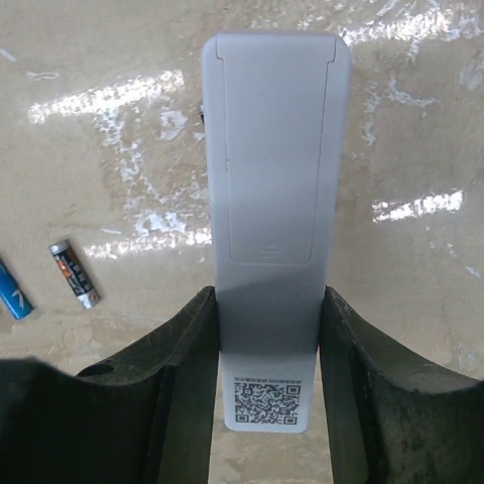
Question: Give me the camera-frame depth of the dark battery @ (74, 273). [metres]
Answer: 0.227 m

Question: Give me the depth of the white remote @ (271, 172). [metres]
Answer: 0.108 m

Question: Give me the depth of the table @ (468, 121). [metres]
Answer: 0.178 m

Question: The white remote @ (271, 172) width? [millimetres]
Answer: 35 mm

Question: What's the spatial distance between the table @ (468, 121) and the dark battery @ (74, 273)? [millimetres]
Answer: 221 mm

